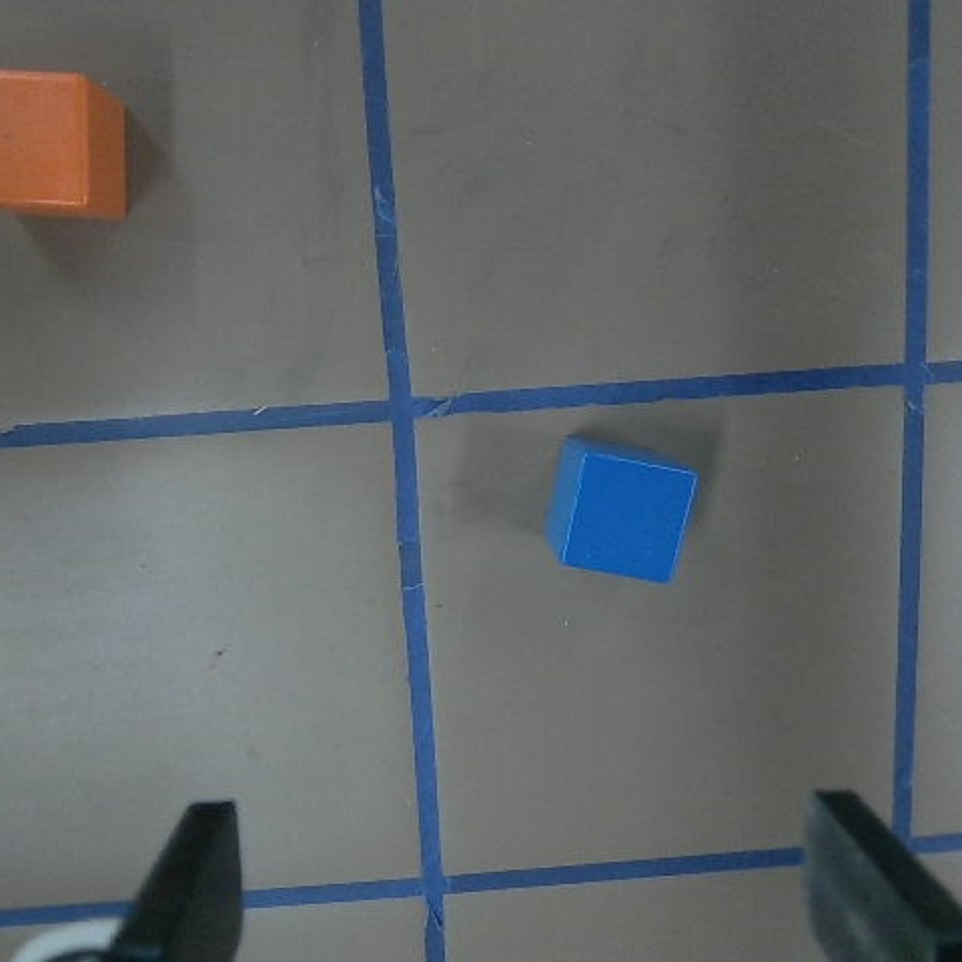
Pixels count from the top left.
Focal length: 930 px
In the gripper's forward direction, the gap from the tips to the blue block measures 22.8 cm.
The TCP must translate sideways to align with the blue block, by 6.0 cm to the right.
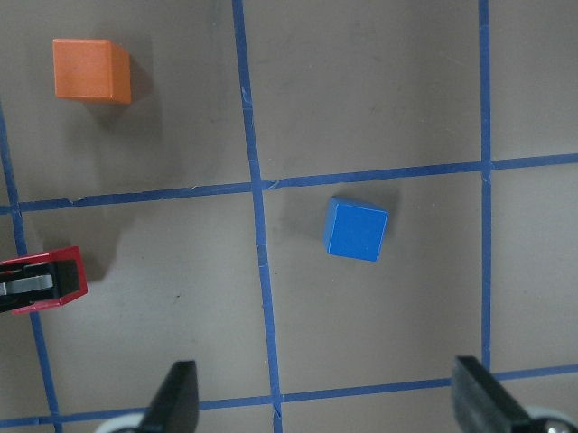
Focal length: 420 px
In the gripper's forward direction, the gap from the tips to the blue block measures 23.1 cm.
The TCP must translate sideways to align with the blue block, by 4.8 cm to the right.
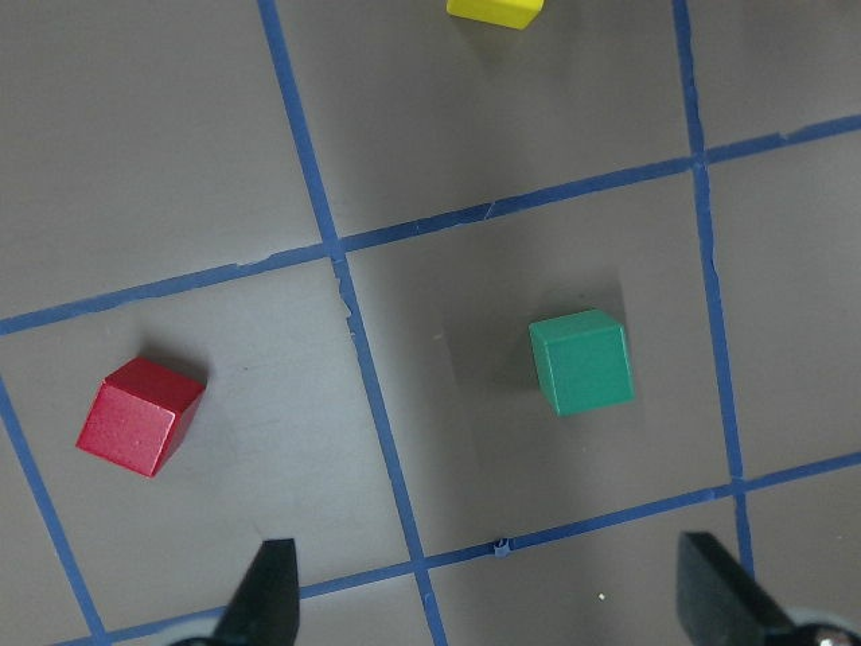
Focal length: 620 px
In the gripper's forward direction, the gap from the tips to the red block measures 20.9 cm.
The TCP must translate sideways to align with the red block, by 18.6 cm to the left.
